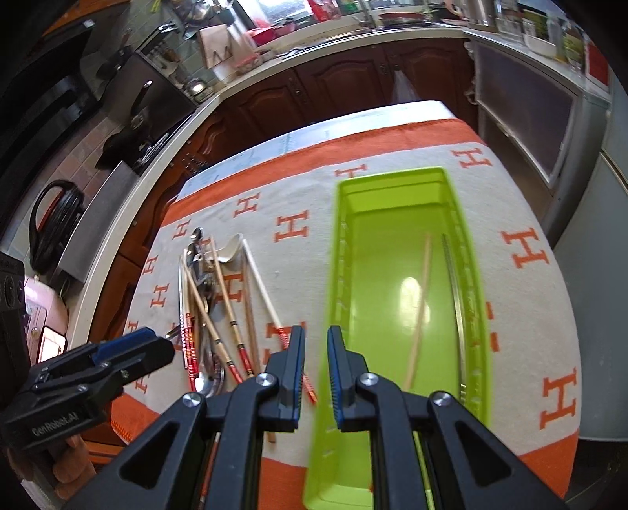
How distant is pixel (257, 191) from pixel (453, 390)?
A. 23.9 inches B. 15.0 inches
B
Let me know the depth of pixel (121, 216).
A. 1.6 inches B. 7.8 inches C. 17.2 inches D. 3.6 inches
C
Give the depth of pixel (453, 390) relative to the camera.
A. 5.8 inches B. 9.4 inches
A
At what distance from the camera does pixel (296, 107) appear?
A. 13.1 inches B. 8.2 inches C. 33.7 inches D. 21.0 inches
C
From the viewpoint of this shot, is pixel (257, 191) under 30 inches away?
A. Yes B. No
A
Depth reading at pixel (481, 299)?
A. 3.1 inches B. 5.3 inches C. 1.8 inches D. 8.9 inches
B
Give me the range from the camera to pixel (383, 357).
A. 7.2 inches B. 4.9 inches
A
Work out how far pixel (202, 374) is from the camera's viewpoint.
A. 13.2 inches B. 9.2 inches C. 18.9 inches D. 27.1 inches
B
